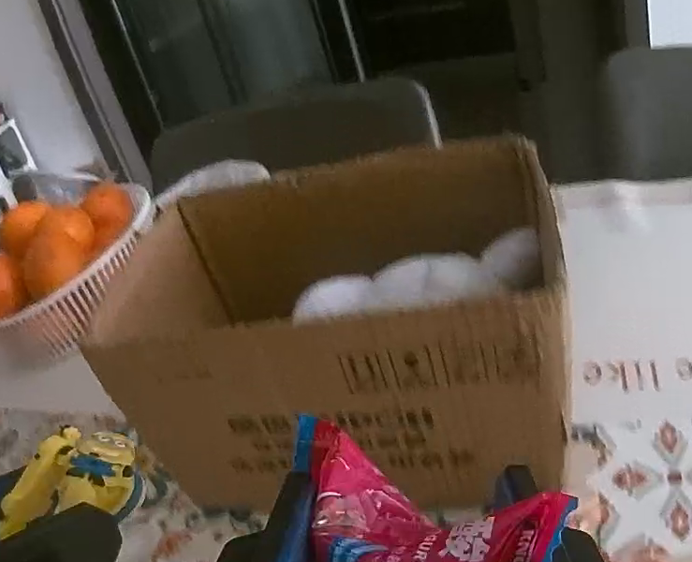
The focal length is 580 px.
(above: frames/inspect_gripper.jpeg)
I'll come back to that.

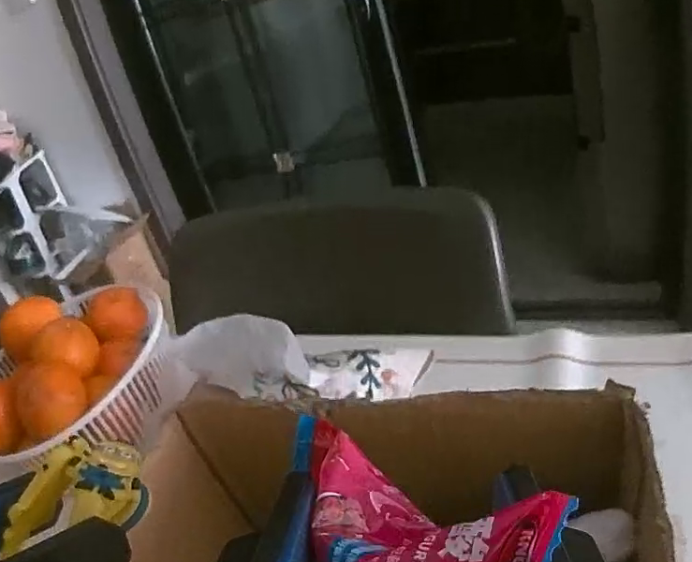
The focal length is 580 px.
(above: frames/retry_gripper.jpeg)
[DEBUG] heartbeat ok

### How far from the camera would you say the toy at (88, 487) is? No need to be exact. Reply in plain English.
From the lens, the toy at (88, 487) is about 14 cm away.

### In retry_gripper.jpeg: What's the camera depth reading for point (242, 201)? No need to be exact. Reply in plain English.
Point (242, 201) lies at roughly 172 cm from the camera.

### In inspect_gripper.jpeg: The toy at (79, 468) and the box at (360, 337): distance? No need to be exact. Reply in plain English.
The distance of the toy at (79, 468) from the box at (360, 337) is about 12 cm.

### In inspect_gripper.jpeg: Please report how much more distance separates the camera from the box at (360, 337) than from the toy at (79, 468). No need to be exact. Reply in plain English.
Seen from the camera, the box at (360, 337) lies further off than the toy at (79, 468) by about 9 cm.

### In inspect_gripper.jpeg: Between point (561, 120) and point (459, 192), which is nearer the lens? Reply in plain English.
Of point (459, 192) and point (561, 120), the one in front from the camera's view is point (459, 192).

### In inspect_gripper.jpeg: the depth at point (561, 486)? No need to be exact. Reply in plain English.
Point (561, 486) lies at roughly 28 cm from the camera.

